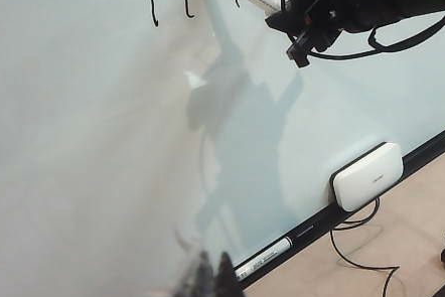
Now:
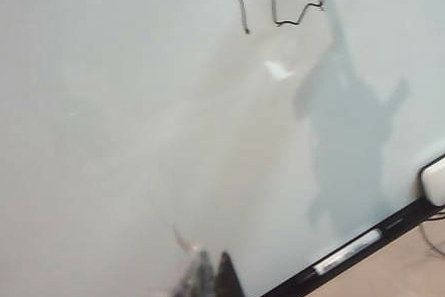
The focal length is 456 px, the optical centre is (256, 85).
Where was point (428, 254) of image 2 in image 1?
[337, 263]
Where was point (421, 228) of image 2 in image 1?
[331, 236]
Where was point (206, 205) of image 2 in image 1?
[103, 215]
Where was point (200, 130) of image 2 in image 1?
[99, 129]
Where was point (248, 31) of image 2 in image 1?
[157, 23]
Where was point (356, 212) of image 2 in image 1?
[268, 220]
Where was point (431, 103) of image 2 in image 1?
[343, 108]
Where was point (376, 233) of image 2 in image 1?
[286, 241]
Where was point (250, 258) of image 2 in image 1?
[152, 272]
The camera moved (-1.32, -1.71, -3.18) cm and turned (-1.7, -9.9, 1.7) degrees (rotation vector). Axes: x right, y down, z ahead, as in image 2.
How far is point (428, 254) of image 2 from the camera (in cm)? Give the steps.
Match in image 1: (337, 263)
Lens distortion: small
With the camera's turn undone = (337, 263) rotated by (1.7, 9.9, -1.7) degrees = (426, 252)
Shift in x = 426 - 428 = -2 px, too small to triangulate
Depth ~ 147.2 cm
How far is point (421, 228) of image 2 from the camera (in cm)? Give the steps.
Match in image 1: (331, 236)
Lens distortion: small
With the camera's turn undone = (331, 236) rotated by (1.7, 9.9, -1.7) degrees = (419, 224)
Shift in y = 224 - 228 = -4 px, too small to triangulate
Depth ~ 158.6 cm
